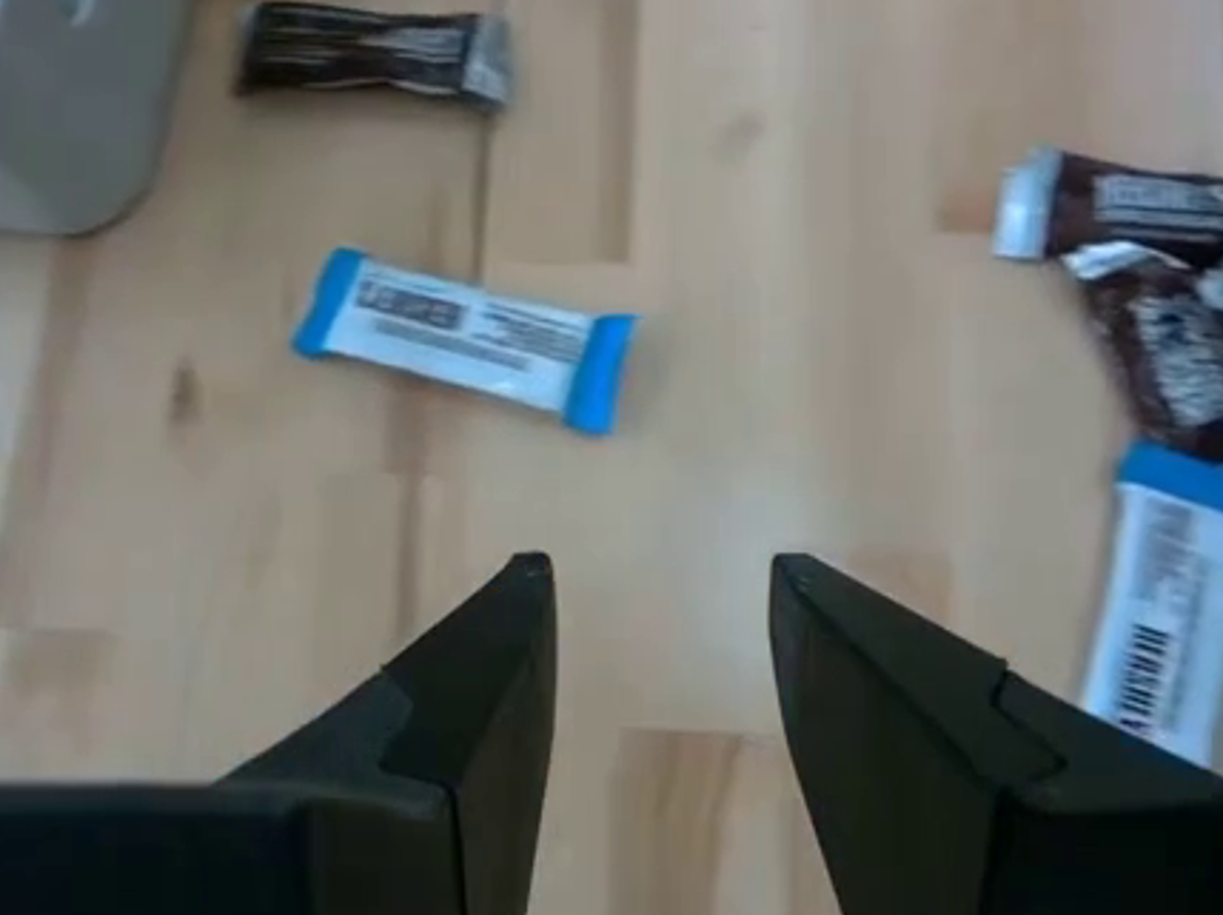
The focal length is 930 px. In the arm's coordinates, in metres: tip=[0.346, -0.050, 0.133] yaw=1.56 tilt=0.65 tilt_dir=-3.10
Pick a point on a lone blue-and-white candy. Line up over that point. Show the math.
Lone blue-and-white candy: at (466, 337)
Spot straight below the gripper: (644, 658)
Gap right in the image ≈ -0.047 m
Gap up in the image ≈ 0.084 m
Image right, in the arm's axes = (cos(yaw), sin(yaw)) = (cos(1.56), sin(1.56)) = (0.011, 1.000)
Image up, in the arm's axes = (-sin(yaw), cos(yaw)) = (-1.000, 0.011)
Move = gap right × image right + gap up × image up = -0.047 × (0.011, 1.000) + 0.084 × (-1.000, 0.011) = (-0.085, -0.046) m
New position = tip + move = (0.346, -0.050) + (-0.085, -0.046) = (0.261, -0.096) m
Distance to move = √((-0.085)² + (-0.046)²) = 0.097 m
Lined up already (within 0.02 m)? 0.097 ≥ 0.02, so no
